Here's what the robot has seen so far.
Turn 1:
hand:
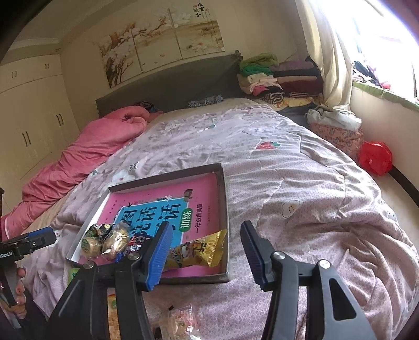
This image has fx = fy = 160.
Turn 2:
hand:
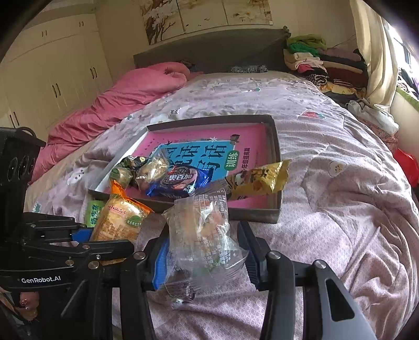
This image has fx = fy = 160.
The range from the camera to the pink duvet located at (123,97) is 26 inches.
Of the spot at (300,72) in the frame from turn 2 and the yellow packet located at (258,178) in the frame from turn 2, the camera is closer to the yellow packet located at (258,178) in the frame from turn 2.
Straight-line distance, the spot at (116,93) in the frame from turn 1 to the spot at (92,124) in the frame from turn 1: 65 inches.
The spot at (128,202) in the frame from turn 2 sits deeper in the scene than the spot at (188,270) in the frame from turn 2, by 2 inches.
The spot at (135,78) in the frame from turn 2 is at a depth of 26 inches.
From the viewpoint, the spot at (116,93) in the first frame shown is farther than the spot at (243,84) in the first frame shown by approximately 11 inches.
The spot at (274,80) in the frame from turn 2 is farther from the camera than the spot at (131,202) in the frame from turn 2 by 23 inches.
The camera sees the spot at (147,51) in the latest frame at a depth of 65 inches.
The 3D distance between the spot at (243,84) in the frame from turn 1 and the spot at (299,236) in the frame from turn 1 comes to 71 inches.
